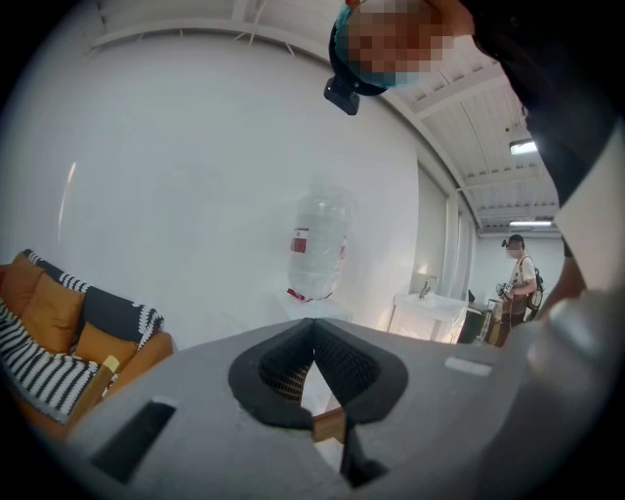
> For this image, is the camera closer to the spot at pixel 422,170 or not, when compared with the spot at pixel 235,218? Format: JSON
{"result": false}
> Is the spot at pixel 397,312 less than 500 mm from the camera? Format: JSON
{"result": false}
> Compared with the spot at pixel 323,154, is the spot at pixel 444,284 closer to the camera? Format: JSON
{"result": false}
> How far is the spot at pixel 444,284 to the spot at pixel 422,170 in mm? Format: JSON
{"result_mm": 2279}
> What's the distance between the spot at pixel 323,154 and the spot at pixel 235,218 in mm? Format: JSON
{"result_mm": 660}
